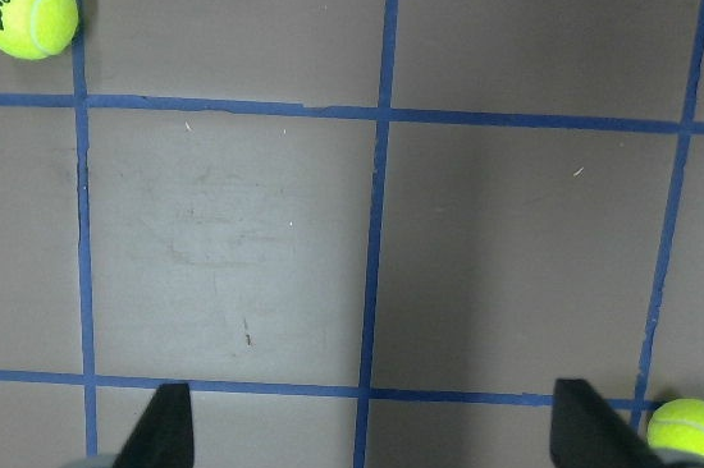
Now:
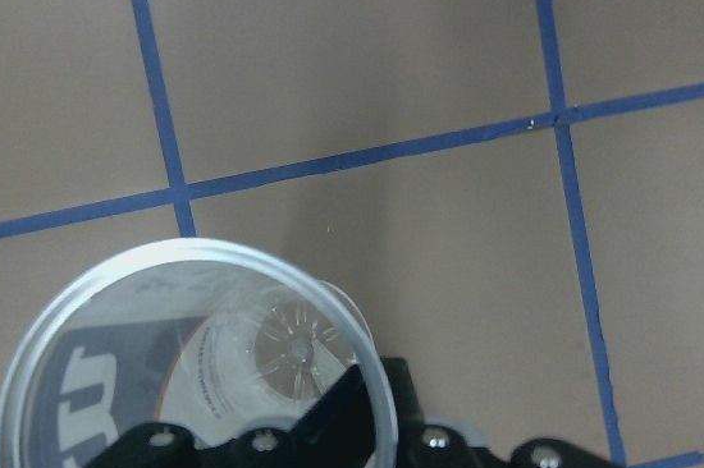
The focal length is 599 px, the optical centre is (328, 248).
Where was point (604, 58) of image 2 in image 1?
out of view
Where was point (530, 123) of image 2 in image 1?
out of view
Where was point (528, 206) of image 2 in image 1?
out of view
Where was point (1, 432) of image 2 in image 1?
out of view
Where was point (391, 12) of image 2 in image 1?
out of view
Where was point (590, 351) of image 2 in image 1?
[694, 9]
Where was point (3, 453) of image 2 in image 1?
out of view
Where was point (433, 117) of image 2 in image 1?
out of view
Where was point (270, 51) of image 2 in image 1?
out of view
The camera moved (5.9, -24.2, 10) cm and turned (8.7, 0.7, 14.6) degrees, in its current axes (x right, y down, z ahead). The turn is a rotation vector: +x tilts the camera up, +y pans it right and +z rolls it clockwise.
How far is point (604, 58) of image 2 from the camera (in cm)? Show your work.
Match in image 1: out of view, so can't triangulate
Depth by eye ~ 37.6 cm
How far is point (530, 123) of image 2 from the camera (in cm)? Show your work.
Match in image 1: out of view, so can't triangulate
Depth by eye ~ 37.6 cm
